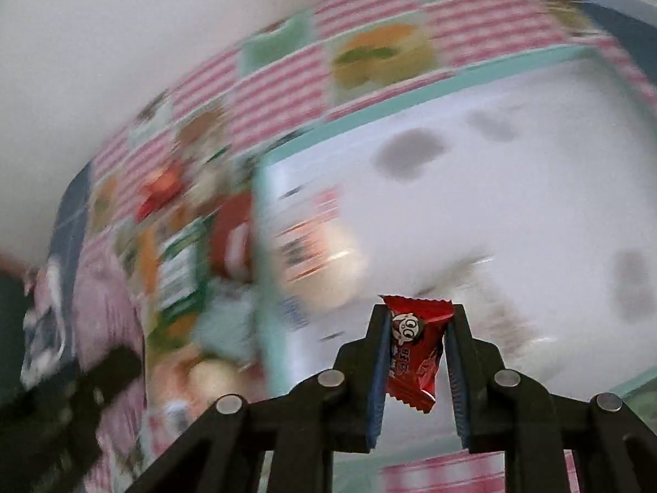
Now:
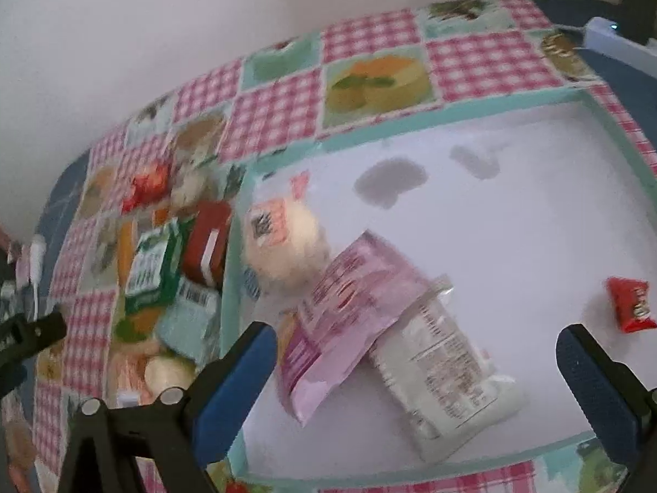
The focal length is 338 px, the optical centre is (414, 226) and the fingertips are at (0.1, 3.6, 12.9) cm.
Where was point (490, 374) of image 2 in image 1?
[535, 336]
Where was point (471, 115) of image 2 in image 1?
[482, 80]
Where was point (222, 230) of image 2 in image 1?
[246, 224]
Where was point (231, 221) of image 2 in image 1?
[253, 212]
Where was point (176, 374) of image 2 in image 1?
[221, 377]
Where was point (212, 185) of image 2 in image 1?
[226, 179]
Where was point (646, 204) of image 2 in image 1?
out of view
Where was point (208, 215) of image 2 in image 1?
[227, 210]
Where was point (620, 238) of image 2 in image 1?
[638, 193]
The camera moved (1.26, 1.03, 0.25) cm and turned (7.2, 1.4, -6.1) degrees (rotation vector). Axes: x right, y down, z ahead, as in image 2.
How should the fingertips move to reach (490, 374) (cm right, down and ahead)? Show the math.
In image 1: (535, 336)
Lens distortion: too large to triangulate
Depth by eye ≈ 15.1 cm
Right of the camera ≈ 3.8 cm
Down from the camera ≈ 7.3 cm
From the fingertips = (right, down, depth) − fingertips = (3.8, 7.3, 15.1) − (0.1, 3.6, 12.9) = (3.7, 3.7, 2.2) cm
If I closed now, would that point be between the fingertips? no
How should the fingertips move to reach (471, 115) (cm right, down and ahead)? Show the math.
In image 1: (482, 80)
Lens distortion: too large to triangulate
Depth by eye ≈ 24.9 cm
Right of the camera ≈ 4.5 cm
Down from the camera ≈ -8.6 cm
From the fingertips = (right, down, depth) − fingertips = (4.5, -8.6, 24.9) − (0.1, 3.6, 12.9) = (4.4, -12.2, 12.0) cm
If I closed now, would that point be between the fingertips? no
